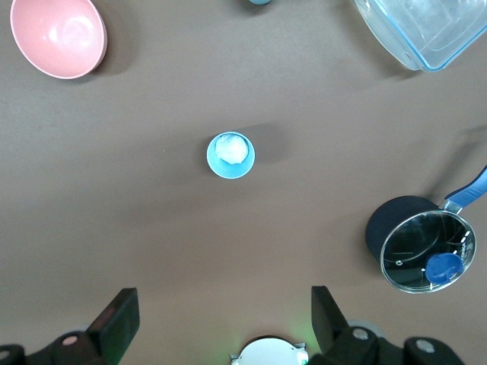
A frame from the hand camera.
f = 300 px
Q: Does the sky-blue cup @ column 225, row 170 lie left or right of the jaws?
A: left
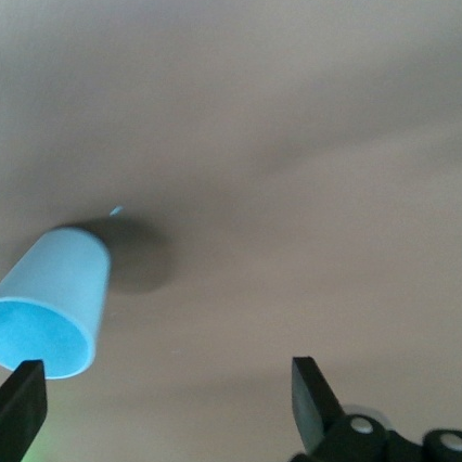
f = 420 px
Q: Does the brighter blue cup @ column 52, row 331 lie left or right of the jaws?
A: left
